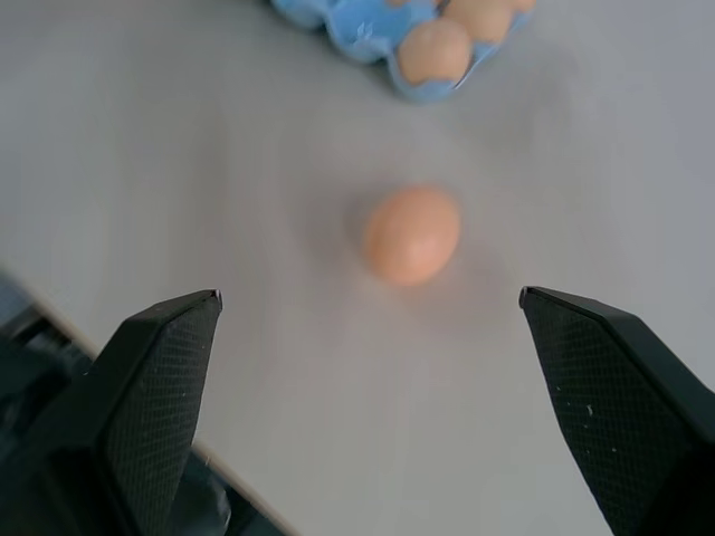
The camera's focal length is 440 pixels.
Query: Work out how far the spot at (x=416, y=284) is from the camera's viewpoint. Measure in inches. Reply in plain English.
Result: The spot at (x=416, y=284) has a depth from the camera of 8.3 in.
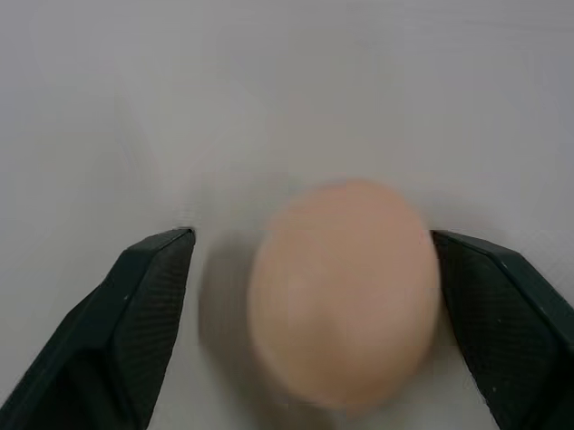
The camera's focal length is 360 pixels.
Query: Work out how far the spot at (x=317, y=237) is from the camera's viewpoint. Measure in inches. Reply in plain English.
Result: The spot at (x=317, y=237) has a depth from the camera of 2.9 in.
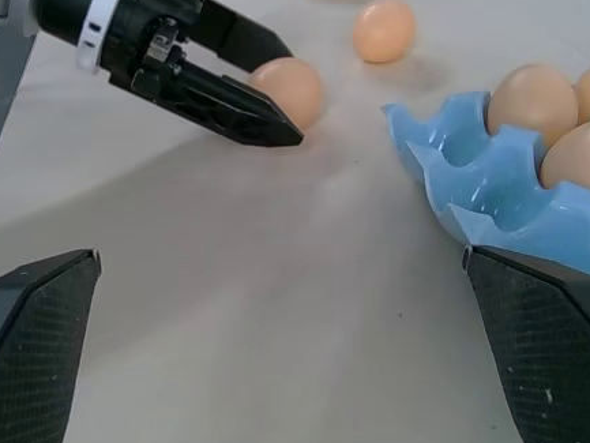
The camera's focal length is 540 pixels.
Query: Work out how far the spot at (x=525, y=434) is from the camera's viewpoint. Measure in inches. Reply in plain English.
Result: The spot at (x=525, y=434) has a depth from the camera of 3.3 in.
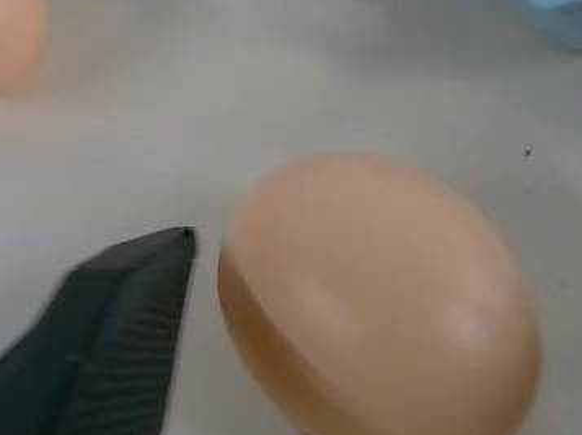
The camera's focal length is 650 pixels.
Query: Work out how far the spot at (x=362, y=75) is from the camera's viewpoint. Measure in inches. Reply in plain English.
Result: The spot at (x=362, y=75) has a depth from the camera of 5.9 in.
